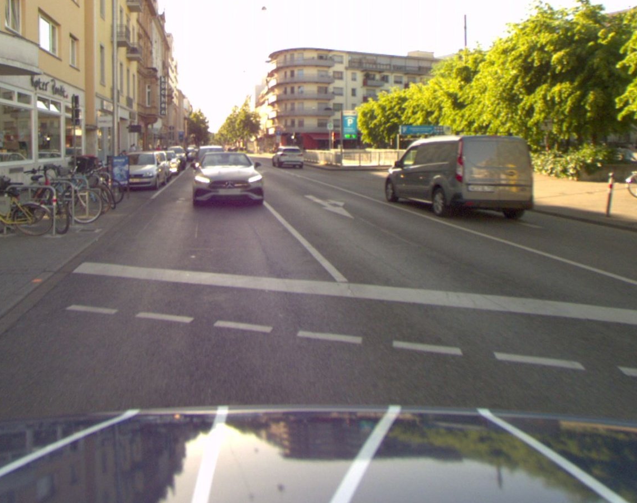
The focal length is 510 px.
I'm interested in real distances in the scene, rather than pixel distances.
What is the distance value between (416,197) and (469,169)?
2381 millimetres

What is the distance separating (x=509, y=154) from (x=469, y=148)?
0.71 m

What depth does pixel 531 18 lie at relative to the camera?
22816 mm

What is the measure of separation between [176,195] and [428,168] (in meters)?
8.31

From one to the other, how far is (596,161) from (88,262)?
2028 centimetres

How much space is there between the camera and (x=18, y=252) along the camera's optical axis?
7.28 m

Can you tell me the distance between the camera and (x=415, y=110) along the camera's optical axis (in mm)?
50644

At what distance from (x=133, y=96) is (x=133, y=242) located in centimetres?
3348

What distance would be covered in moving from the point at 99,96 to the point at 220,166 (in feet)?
54.2

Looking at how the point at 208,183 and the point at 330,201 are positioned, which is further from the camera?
the point at 330,201

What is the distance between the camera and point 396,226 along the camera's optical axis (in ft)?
35.1

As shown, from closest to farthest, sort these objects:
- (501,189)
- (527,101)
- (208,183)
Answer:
(501,189) < (208,183) < (527,101)

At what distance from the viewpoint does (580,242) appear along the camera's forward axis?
10.1 m

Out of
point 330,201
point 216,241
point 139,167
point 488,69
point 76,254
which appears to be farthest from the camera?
point 488,69

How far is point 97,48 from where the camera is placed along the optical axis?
2513 centimetres

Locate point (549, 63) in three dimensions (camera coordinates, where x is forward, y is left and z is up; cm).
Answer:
(2229, -942, 795)

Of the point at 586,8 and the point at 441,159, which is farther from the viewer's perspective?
the point at 586,8

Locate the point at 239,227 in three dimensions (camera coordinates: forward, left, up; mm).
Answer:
(10733, 1739, 504)

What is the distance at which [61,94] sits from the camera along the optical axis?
19187mm

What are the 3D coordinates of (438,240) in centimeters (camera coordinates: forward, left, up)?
(941, -194, 27)

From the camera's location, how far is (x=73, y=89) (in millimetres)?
20874

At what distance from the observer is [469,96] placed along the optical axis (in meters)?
34.6

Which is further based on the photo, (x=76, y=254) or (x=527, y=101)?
(x=527, y=101)
